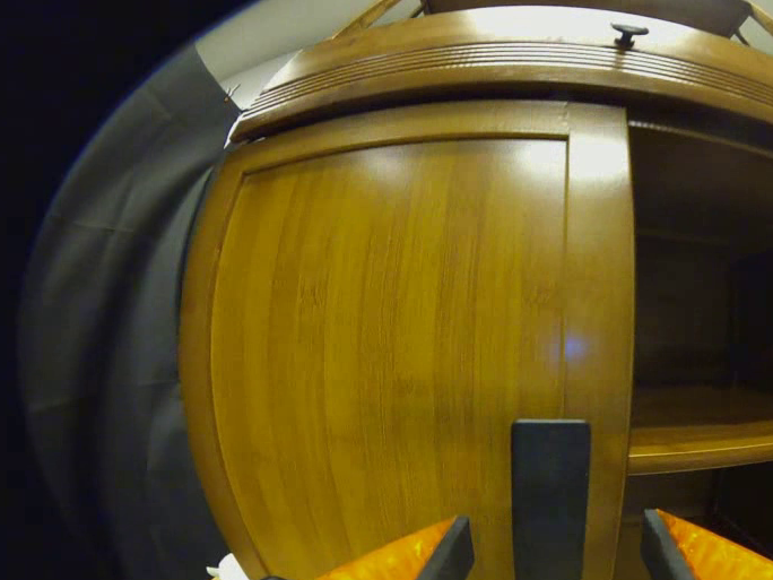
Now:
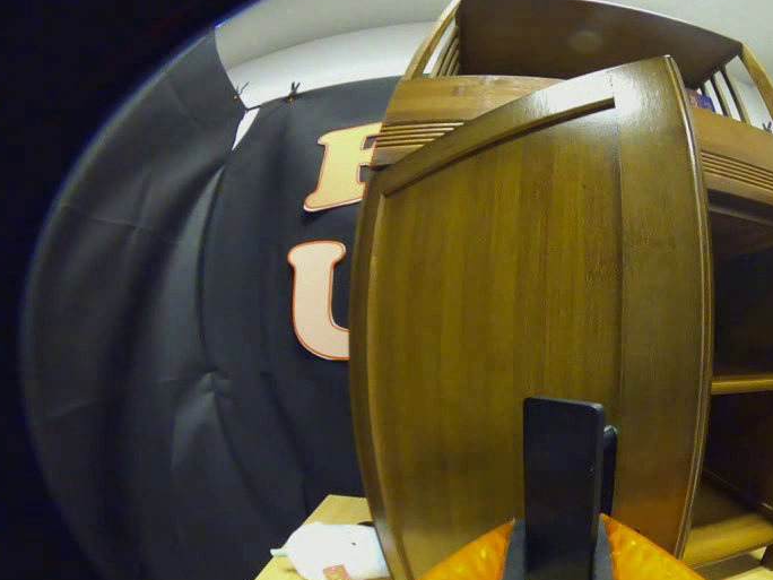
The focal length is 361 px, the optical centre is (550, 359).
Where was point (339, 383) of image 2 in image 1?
hidden
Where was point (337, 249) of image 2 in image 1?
hidden
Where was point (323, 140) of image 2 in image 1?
hidden
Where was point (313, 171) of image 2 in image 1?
hidden
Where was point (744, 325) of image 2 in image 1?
out of view
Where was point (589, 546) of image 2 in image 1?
on the gripper
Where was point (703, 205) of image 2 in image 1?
moved
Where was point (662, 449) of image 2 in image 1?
moved
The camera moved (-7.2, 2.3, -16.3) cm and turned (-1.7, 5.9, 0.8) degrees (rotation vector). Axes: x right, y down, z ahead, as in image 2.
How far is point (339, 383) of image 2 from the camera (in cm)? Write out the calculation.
Same point in image 1: hidden, so can't triangulate
Depth ≈ 75.4 cm
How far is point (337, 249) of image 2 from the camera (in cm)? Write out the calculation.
Same point in image 1: hidden, so can't triangulate
Depth ≈ 70.7 cm
